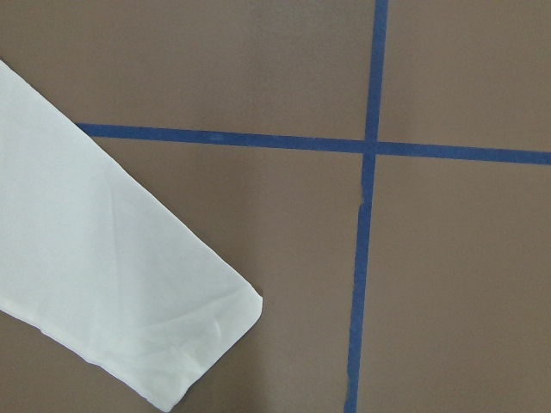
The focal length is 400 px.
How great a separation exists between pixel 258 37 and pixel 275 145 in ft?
0.277

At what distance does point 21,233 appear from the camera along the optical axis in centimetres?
31.8

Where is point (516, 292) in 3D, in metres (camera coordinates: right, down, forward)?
(0.189, 0.069, 0.313)

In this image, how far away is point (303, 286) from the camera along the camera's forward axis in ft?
1.038

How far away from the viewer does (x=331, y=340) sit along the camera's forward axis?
31.8cm

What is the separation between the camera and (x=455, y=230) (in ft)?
1.022

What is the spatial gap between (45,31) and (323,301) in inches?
12.06

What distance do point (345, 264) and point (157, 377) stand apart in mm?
175

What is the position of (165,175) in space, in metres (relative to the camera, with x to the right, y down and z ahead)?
(-0.088, -0.023, 0.315)

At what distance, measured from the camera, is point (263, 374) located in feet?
1.051

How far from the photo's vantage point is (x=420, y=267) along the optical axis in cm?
31.3

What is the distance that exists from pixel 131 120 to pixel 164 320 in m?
0.160

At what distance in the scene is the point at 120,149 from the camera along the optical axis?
315 millimetres

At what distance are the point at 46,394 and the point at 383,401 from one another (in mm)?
273

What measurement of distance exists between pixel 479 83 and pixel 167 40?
0.244 metres

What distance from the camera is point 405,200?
31.1 centimetres

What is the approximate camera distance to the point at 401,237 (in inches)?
12.31

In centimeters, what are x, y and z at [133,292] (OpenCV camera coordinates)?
(-11.4, 7.0, 31.8)
